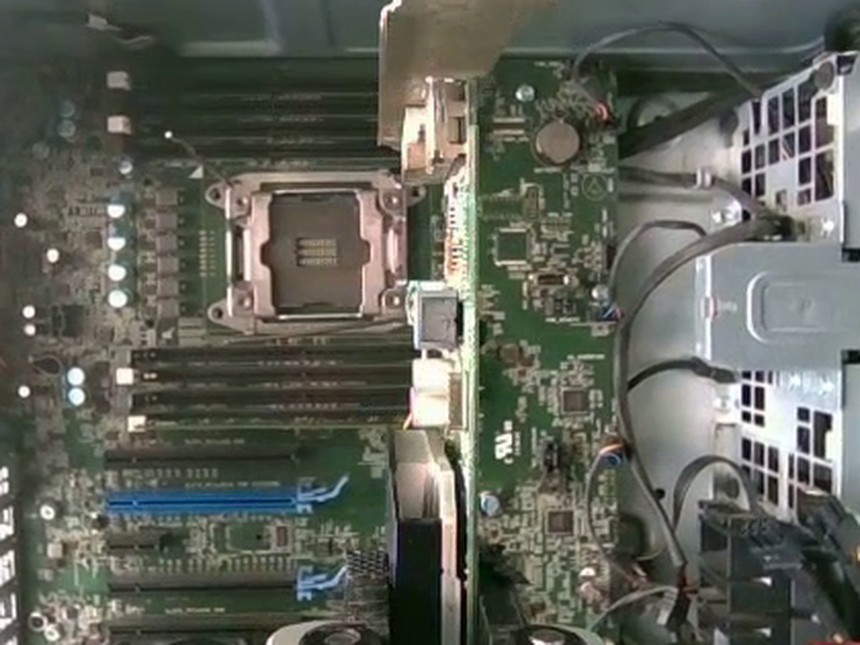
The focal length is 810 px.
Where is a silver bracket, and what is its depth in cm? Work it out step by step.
Location: (785, 306)
Endpoints: (811, 244), (811, 369)
Apparent size = 369 - 244 = 125 px
Real size ≈ 4.8 cm
Depth = focal length × real size / apparent size = 810 × 4.8 / 125 = 31.1 cm
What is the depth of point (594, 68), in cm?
38.2
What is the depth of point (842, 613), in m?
0.307
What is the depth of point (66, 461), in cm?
38.2
